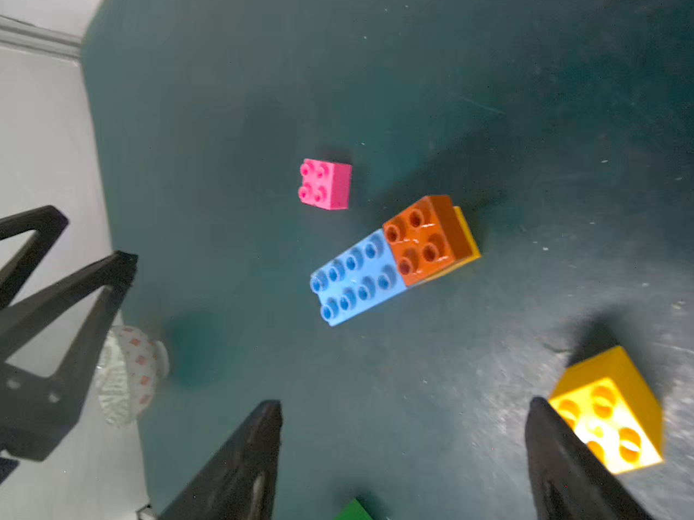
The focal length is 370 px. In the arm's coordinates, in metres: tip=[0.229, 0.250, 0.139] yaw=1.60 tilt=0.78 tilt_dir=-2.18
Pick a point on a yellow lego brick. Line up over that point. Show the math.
Yellow lego brick: pixel (604, 400)
Going straight down, the gripper lands at: (545, 310)
Offset right in the image ≈ 0.033 m
Offset up in the image ≈ -0.021 m
Image right, in the arm's axes = (cos(yaw), sin(yaw)) = (cos(1.60), sin(1.60)) = (-0.029, 1.000)
Image up, in the arm's axes = (-sin(yaw), cos(yaw)) = (-1.000, -0.029)
Move = offset right · image right + offset up · image up = 0.033 · (-0.029, 1.000) + (-0.021) · (-1.000, -0.029) = (0.020, 0.034) m
Goal = tip + move = (0.229, 0.250) + (0.020, 0.034) = (0.249, 0.284) m
Distance to move = √(0.020² + 0.034²) = 0.039 m
Lined up before moving (within 0.02 m)? 0.039 ≥ 0.02, so no
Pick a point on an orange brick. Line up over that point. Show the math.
Orange brick: pixel (425, 238)
Going straight down, the gripper lands at: (545, 310)
Offset right in the image ≈ -0.039 m
Offset up in the image ≈ 0.037 m
Image right, in the arm's axes = (cos(yaw), sin(yaw)) = (cos(1.60), sin(1.60)) = (-0.029, 1.000)
Image up, in the arm's axes = (-sin(yaw), cos(yaw)) = (-1.000, -0.029)
Move = offset right · image right + offset up · image up = -0.039 · (-0.029, 1.000) + 0.037 · (-1.000, -0.029) = (-0.036, -0.040) m
Goal = tip + move = (0.229, 0.250) + (-0.036, -0.040) = (0.193, 0.210) m
Distance to move = √((-0.036)² + (-0.040)²) = 0.054 m
Lined up before moving (within 0.02 m)? 0.054 ≥ 0.02, so no
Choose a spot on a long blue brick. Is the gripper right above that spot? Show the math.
Long blue brick: pixel (357, 282)
Going straight down, the gripper lands at: (545, 310)
Offset right in the image ≈ -0.082 m
Offset up in the image ≈ 0.012 m
Image right, in the arm's axes = (cos(yaw), sin(yaw)) = (cos(1.60), sin(1.60)) = (-0.029, 1.000)
Image up, in the arm's axes = (-sin(yaw), cos(yaw)) = (-1.000, -0.029)
Move = offset right · image right + offset up · image up = -0.082 · (-0.029, 1.000) + 0.012 · (-1.000, -0.029) = (-0.010, -0.082) m
Goal = tip + move = (0.229, 0.250) + (-0.010, -0.082) = (0.219, 0.168) m
Distance to move = √((-0.010)² + (-0.082)²) = 0.083 m
Lined up (within 0.02 m)? 0.083 ≥ 0.02, so no
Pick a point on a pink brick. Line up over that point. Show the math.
Pink brick: pixel (327, 177)
Going straight down, the gripper lands at: (545, 310)
Offset right in the image ≈ -0.148 m
Offset up in the image ≈ 0.070 m
Image right, in the arm's axes = (cos(yaw), sin(yaw)) = (cos(1.60), sin(1.60)) = (-0.029, 1.000)
Image up, in the arm's axes = (-sin(yaw), cos(yaw)) = (-1.000, -0.029)
Move = offset right · image right + offset up · image up = -0.148 · (-0.029, 1.000) + 0.070 · (-1.000, -0.029) = (-0.066, -0.150) m
Goal = tip + move = (0.229, 0.250) + (-0.066, -0.150) = (0.163, 0.100) m
Distance to move = √((-0.066)² + (-0.150)²) = 0.164 m
Lined up before moving (within 0.02 m)? 0.164 ≥ 0.02, so no
